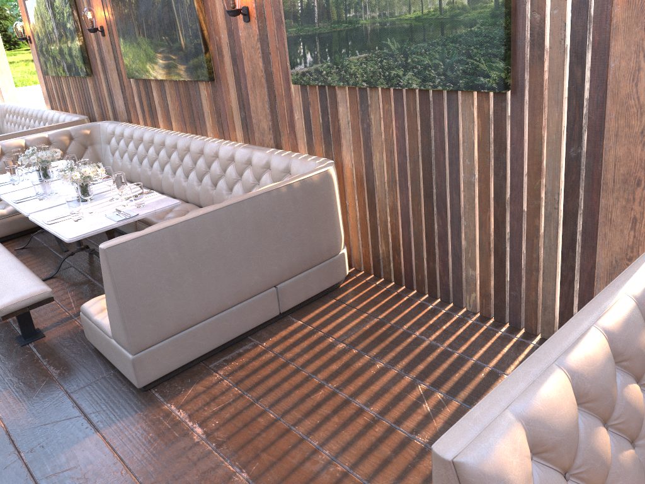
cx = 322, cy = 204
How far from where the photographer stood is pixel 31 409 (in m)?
2.94

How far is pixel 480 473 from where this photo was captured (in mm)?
1225

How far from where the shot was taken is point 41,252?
16.7ft

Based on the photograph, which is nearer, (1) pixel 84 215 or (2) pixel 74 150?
(1) pixel 84 215

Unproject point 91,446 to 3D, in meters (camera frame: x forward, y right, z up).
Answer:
(2.63, -1.09, -1.14)

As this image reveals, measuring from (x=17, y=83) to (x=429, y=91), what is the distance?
131ft

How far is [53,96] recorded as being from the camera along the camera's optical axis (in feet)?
26.7

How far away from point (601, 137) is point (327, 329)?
1.84 meters

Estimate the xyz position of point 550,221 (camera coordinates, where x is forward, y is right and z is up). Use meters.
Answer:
(2.82, 1.15, -0.09)

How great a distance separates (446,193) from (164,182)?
305 centimetres

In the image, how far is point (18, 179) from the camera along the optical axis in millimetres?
4811

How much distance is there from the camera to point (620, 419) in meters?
1.61

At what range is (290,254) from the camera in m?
3.47

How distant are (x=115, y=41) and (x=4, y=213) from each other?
211cm

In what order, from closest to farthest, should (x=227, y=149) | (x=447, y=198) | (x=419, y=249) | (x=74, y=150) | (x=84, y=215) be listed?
1. (x=447, y=198)
2. (x=419, y=249)
3. (x=84, y=215)
4. (x=227, y=149)
5. (x=74, y=150)

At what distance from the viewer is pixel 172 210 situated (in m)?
4.94

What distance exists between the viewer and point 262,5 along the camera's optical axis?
399 centimetres

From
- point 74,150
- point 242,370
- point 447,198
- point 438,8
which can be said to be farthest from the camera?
point 74,150

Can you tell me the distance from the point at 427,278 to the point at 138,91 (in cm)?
391

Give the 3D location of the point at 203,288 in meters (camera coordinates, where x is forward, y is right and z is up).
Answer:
(3.08, -0.66, -0.47)

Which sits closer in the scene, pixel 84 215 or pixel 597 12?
pixel 597 12

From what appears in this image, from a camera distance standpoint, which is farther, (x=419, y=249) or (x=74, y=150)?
(x=74, y=150)

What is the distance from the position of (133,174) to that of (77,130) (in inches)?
42.4
